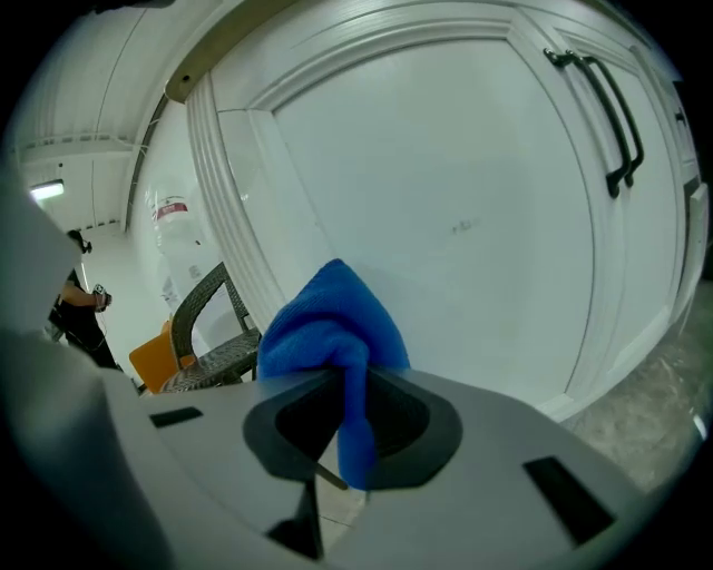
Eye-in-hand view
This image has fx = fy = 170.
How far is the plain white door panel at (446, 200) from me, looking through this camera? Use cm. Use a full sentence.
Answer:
In camera coordinates, the plain white door panel at (446, 200) has a depth of 7.9 cm.
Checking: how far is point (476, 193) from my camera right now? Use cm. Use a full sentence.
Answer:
Relative to the camera, point (476, 193) sits at a depth of 7.3 cm.
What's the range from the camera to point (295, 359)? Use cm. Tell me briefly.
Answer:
The depth at point (295, 359) is 8.7 cm.
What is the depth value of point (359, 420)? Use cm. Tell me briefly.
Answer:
The z-distance from the camera to point (359, 420) is 9.1 cm.
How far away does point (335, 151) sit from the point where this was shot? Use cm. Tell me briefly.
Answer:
Point (335, 151) sits 8.1 cm from the camera.
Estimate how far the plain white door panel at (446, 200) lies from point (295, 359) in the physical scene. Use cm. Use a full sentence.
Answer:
Taking depth into account, point (295, 359) and the plain white door panel at (446, 200) are 12.0 cm apart.
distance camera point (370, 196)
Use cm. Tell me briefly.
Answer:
The camera is separated from point (370, 196) by 8.7 cm.
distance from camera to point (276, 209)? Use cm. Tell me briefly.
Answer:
The depth of point (276, 209) is 9.9 cm.
